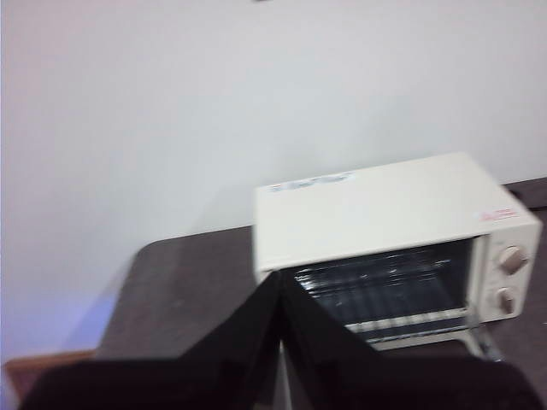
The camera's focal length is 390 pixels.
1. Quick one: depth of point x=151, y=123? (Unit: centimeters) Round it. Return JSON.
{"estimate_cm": 80}
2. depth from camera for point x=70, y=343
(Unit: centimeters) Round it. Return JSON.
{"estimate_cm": 114}
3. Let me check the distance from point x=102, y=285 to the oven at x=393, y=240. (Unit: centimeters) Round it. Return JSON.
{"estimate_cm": 83}
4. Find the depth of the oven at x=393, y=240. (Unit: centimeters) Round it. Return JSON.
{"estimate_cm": 49}
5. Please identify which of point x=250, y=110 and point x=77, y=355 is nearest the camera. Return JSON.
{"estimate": "point x=250, y=110"}
